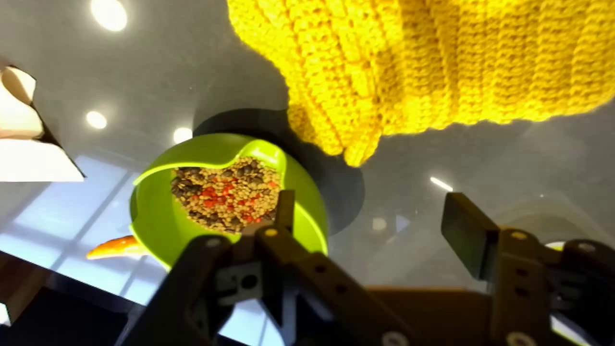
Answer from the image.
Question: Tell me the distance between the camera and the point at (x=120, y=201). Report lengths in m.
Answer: 0.45

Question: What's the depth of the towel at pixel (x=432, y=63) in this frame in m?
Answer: 0.22

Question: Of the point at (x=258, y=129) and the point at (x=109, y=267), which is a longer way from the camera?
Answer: point at (x=109, y=267)

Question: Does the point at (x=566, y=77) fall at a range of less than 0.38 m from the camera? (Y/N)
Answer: Y

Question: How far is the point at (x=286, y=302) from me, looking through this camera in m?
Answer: 0.10

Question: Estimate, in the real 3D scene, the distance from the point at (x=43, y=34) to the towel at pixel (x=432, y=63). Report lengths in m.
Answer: 0.32

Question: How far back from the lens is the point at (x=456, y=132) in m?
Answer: 0.30

